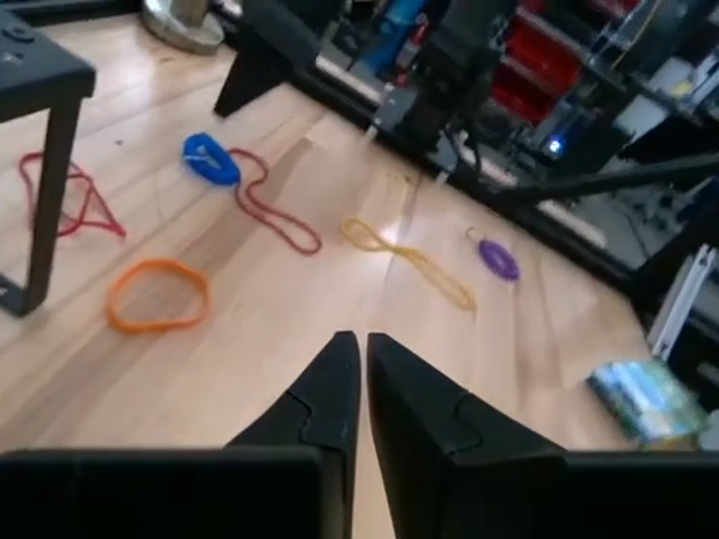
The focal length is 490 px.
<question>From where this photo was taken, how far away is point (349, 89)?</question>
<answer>66.7 centimetres.</answer>
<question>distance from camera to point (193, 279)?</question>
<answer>30.3 centimetres.</answer>
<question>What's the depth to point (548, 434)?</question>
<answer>37.7 centimetres.</answer>
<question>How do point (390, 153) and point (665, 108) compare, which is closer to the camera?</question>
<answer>Point (390, 153).</answer>
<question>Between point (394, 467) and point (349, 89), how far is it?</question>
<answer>64.9 centimetres.</answer>
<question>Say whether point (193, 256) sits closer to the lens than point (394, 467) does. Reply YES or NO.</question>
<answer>NO.</answer>
